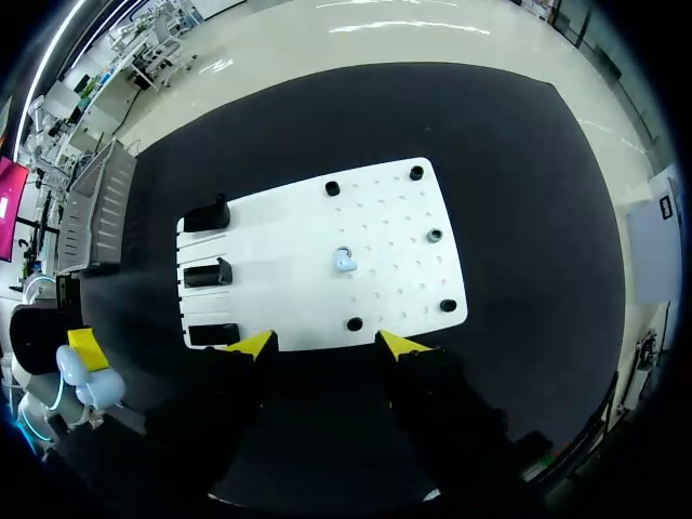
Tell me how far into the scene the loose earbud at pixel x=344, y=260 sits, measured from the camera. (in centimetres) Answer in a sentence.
From the lens, the loose earbud at pixel x=344, y=260 is about 17.8cm away.
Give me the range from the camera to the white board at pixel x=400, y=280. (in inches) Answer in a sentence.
The white board at pixel x=400, y=280 is at a depth of 7.4in.
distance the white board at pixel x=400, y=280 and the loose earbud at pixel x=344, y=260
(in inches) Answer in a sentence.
Measured point to point, the white board at pixel x=400, y=280 and the loose earbud at pixel x=344, y=260 are 2.1in apart.
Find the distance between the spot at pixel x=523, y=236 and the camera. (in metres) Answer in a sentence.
Measured from the camera, the spot at pixel x=523, y=236 is 0.176m away.
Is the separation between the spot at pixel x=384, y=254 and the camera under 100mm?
No.
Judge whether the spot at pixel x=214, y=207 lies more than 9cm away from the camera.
Yes.
